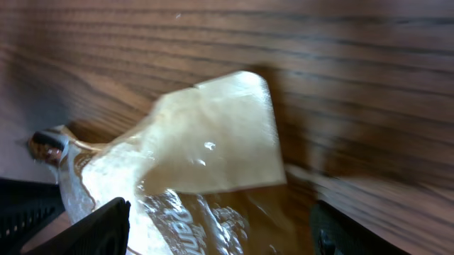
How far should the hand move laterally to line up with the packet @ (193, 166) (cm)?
Something like 1.7 cm left.
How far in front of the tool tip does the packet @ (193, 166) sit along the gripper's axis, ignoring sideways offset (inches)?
Close to 1.3 in.
